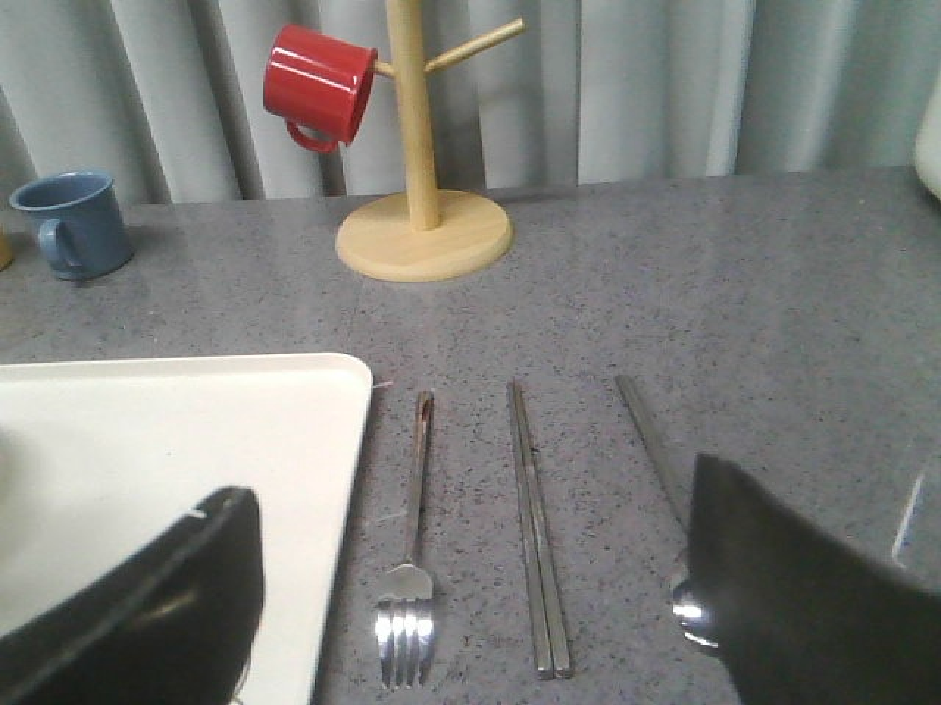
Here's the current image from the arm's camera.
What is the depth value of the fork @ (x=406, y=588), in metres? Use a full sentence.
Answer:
The distance between the lens and the fork @ (x=406, y=588) is 0.330 m.
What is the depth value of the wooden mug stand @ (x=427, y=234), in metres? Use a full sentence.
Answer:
The distance between the lens and the wooden mug stand @ (x=427, y=234) is 0.595 m.
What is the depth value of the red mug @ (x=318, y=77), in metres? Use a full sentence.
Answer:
The distance between the lens and the red mug @ (x=318, y=77) is 0.509 m.
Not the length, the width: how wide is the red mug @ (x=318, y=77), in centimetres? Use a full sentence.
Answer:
The span of the red mug @ (x=318, y=77) from edge to edge is 7.2 cm.
